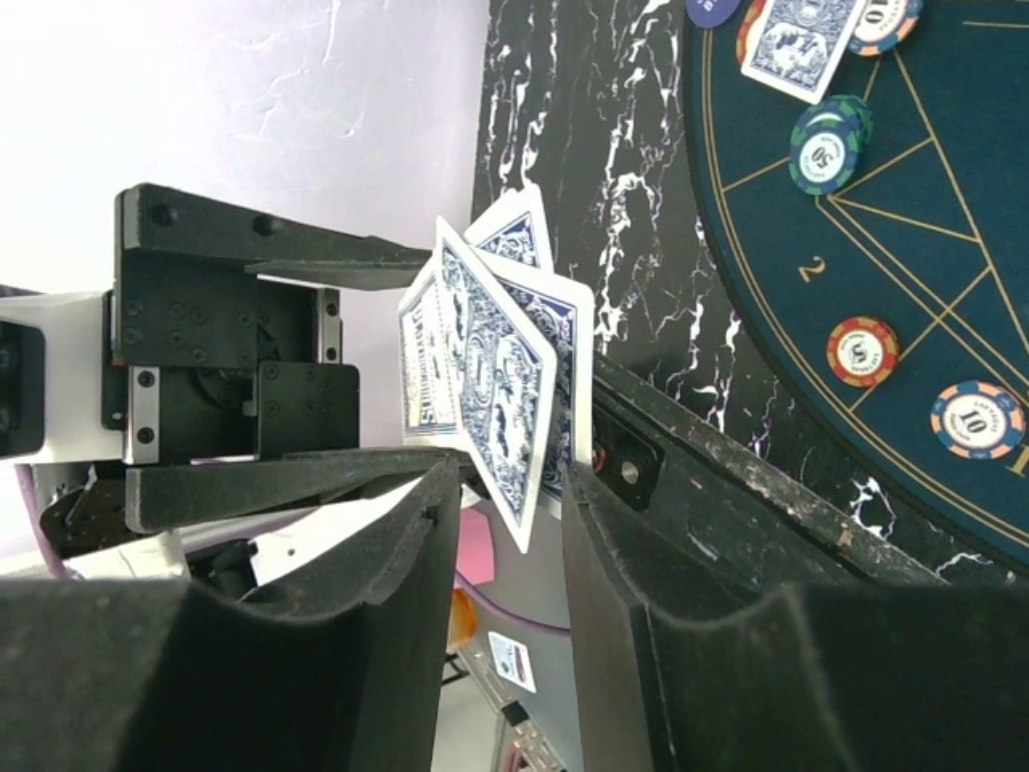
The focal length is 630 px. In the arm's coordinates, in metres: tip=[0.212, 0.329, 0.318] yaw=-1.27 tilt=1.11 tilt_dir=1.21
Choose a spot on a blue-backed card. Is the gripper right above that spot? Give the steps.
Blue-backed card: pixel (555, 301)
Going straight down, the gripper lands at: (543, 467)
Offset right in the picture ≈ 0.003 m
Offset up in the picture ≈ 0.041 m
Picture right, in the arm's axes = (cos(yaw), sin(yaw)) = (cos(-1.27), sin(-1.27)) = (0.296, -0.955)
Picture up, in the arm's axes = (-sin(yaw), cos(yaw)) = (0.955, 0.296)
Move = offset right × picture right + offset up × picture up = 0.003 × (0.296, -0.955) + 0.041 × (0.955, 0.296) = (0.040, 0.009) m
Goal = tip + move = (0.212, 0.329) + (0.040, 0.009) = (0.252, 0.338) m
Length of the move = √(0.040² + 0.009²) = 0.041 m
Lined up (within 0.02 m)? 0.041 ≥ 0.02, so no
